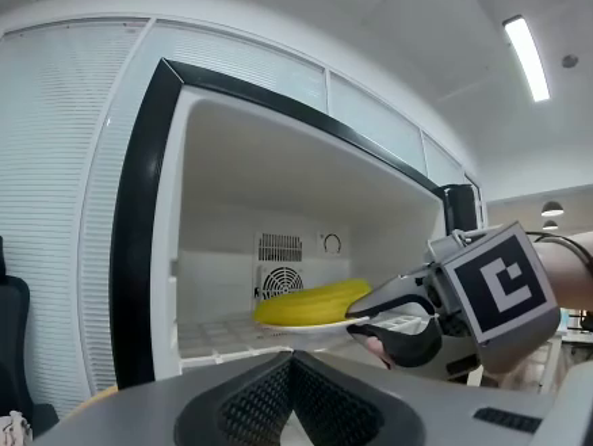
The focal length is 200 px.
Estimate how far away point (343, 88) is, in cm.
113.1
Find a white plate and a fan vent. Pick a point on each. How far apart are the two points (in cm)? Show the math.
White plate: pixel (317, 330), depth ~ 19.9 cm
Fan vent: pixel (282, 281), depth ~ 34.7 cm
Gap in the image plane ~ 5.2 cm
Depth gap = 34.7 - 19.9 = 14.8 cm
Total distance = sqrt(gap in the image plane**2 + depth gap**2) = sqrt(5.2**2 + 14.8**2) = 15.7 cm
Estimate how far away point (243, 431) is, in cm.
6.5
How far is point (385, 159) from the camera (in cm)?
19.7
